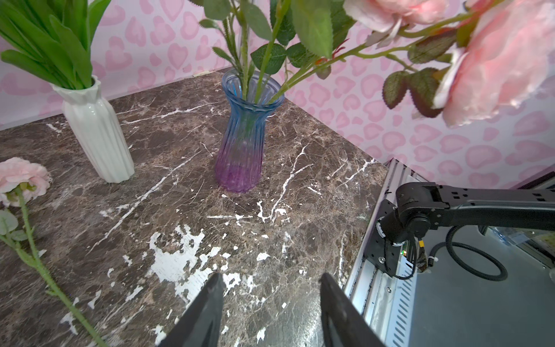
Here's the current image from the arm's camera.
Image vertical correction to aim the gripper at the white vase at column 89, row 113 = Up
the white vase along-axis offset from the jaw tips = 22.3 centimetres
the white vase left/right of gripper = Left
gripper advance to level with the bright green stem at column 41, row 269 = 12.3 centimetres
